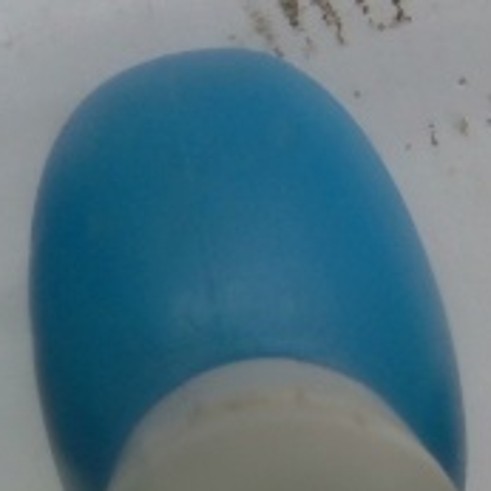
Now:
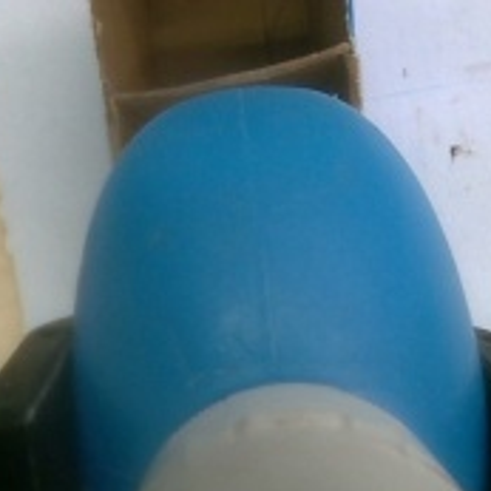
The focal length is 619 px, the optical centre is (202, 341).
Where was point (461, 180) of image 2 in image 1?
out of view
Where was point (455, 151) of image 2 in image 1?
out of view
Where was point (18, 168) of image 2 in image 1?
out of view
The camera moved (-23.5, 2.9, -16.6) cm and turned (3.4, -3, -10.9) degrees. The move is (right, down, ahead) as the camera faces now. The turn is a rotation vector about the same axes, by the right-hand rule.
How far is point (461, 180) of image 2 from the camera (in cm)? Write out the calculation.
In image 1: out of view, so can't triangulate
Depth by eye ≈ 39.4 cm
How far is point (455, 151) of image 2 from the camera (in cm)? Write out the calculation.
In image 1: out of view, so can't triangulate
Depth by eye ≈ 39.1 cm
